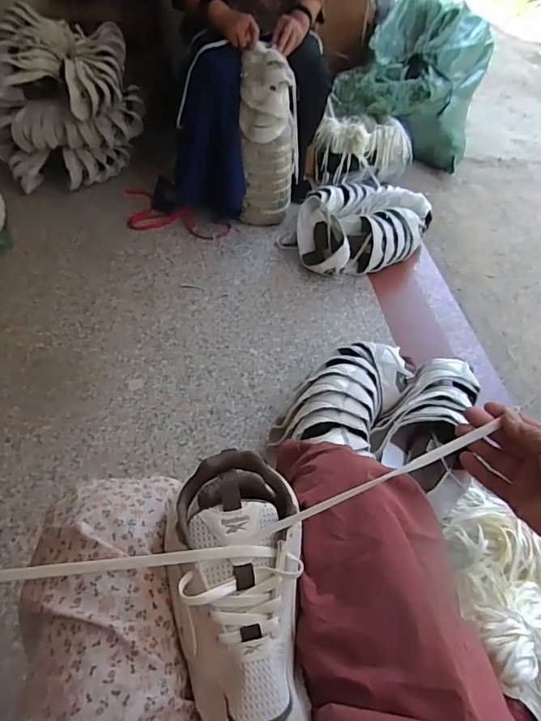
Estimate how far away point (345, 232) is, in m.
1.29
